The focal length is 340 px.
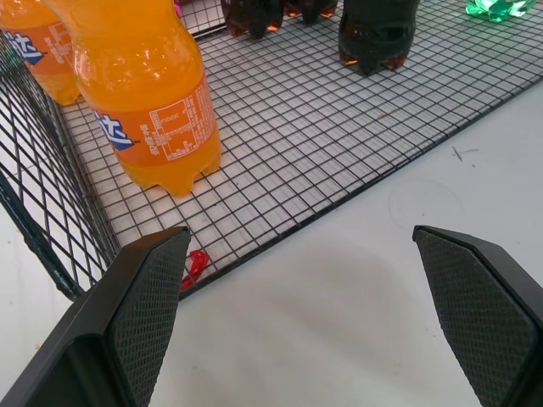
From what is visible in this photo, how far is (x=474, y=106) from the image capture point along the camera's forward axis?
0.248m

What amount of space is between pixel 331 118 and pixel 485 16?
228 mm

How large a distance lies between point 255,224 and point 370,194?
7.1 cm

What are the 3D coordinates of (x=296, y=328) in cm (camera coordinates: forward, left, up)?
(15.3, -1.2, -5.7)

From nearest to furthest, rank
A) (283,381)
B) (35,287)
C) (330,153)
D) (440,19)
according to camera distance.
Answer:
(283,381) → (35,287) → (330,153) → (440,19)

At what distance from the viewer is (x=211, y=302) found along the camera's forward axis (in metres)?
0.165

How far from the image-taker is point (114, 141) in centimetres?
18.2

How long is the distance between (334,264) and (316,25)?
284mm

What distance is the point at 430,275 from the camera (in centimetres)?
9.6

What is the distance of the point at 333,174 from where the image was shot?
213 mm

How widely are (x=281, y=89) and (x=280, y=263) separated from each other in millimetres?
164

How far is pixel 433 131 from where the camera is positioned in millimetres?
233

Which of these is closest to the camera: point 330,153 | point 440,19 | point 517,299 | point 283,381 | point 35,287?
point 517,299

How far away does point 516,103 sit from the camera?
0.247 meters

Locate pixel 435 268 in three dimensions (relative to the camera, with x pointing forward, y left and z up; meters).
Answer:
(0.092, -0.046, -0.018)

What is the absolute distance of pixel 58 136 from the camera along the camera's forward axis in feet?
0.846

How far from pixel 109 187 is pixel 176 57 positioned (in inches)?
4.23

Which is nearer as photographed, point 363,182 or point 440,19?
point 363,182

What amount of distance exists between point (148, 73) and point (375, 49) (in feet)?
0.604

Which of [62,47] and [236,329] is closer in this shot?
[236,329]

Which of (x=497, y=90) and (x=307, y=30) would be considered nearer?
(x=497, y=90)

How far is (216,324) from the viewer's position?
15.7 cm

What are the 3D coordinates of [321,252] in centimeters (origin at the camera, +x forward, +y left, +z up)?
(17.9, -2.6, -2.5)
